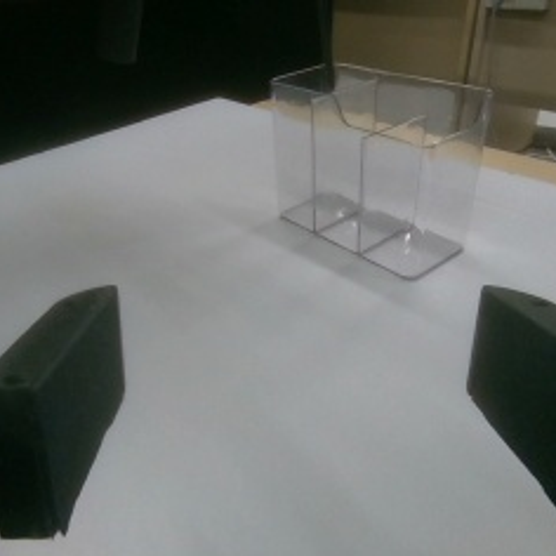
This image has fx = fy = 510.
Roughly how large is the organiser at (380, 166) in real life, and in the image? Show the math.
Physical span ≈ 13.2 cm
Edge pixels: (276, 154), (475, 189)
Apparent span = √((475 - 276)² + (189 - 154)²) = 202 px
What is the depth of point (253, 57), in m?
1.16
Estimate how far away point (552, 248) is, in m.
0.33
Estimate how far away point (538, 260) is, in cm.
32.2
